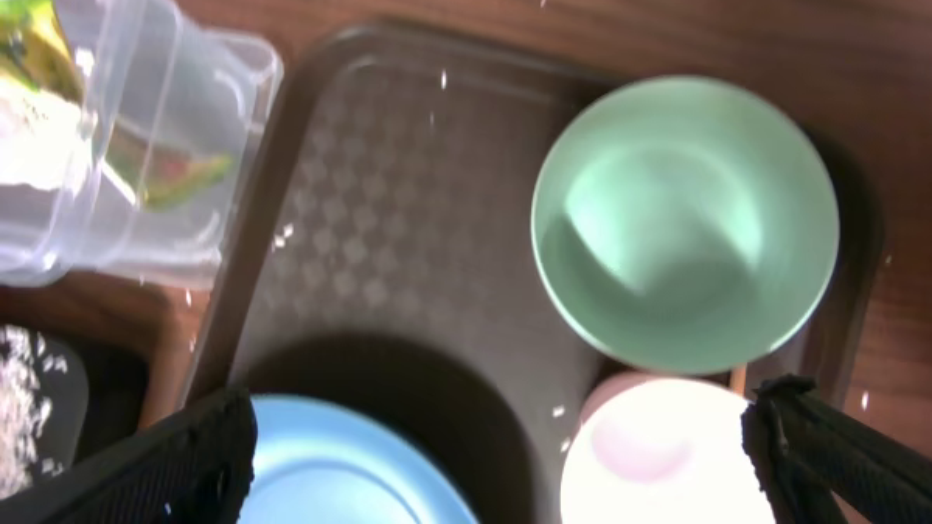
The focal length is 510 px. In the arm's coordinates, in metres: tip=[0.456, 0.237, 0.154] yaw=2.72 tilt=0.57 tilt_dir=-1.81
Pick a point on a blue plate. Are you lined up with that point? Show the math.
Blue plate: at (344, 475)
Going straight down, the gripper lands at: (531, 354)
Gap right in the image ≈ -0.096 m
Gap up in the image ≈ -0.062 m
Image right, in the arm's axes = (cos(yaw), sin(yaw)) = (cos(2.72), sin(2.72)) = (-0.912, 0.409)
Image up, in the arm's axes = (-sin(yaw), cos(yaw)) = (-0.409, -0.912)
Move = gap right × image right + gap up × image up = -0.096 × (-0.912, 0.409) + (-0.062) × (-0.409, -0.912) = (0.113, 0.017) m
Goal = tip + move = (0.456, 0.237) + (0.113, 0.017) = (0.569, 0.254) m
Distance to move = √(0.113² + 0.017²) = 0.114 m
Lined up (within 0.02 m)? 0.114 ≥ 0.02, so no
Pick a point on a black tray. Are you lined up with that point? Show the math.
Black tray: at (384, 314)
Going straight down, the gripper lands at: (531, 354)
Gap right in the image ≈ -0.077 m
Gap up in the image ≈ 0.019 m
Image right, in the arm's axes = (cos(yaw), sin(yaw)) = (cos(2.72), sin(2.72)) = (-0.912, 0.409)
Image up, in the arm's axes = (-sin(yaw), cos(yaw)) = (-0.409, -0.912)
Move = gap right × image right + gap up × image up = -0.077 × (-0.912, 0.409) + 0.019 × (-0.409, -0.912) = (0.062, -0.049) m
Goal = tip + move = (0.456, 0.237) + (0.062, -0.049) = (0.518, 0.188) m
Distance to move = √(0.062² + (-0.049)²) = 0.079 m
Lined up (within 0.02 m)? 0.079 ≥ 0.02, so no
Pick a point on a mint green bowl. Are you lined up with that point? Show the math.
Mint green bowl: at (685, 213)
Going straight down, the gripper lands at: (531, 354)
Gap right in the image ≈ 0.077 m
Gap up in the image ≈ 0.071 m
Image right, in the arm's axes = (cos(yaw), sin(yaw)) = (cos(2.72), sin(2.72)) = (-0.912, 0.409)
Image up, in the arm's axes = (-sin(yaw), cos(yaw)) = (-0.409, -0.912)
Move = gap right × image right + gap up × image up = 0.077 × (-0.912, 0.409) + 0.071 × (-0.409, -0.912) = (-0.099, -0.033) m
Goal = tip + move = (0.456, 0.237) + (-0.099, -0.033) = (0.357, 0.204) m
Distance to move = √((-0.099)² + (-0.033)²) = 0.104 m
Lined up (within 0.02 m)? 0.104 ≥ 0.02, so no
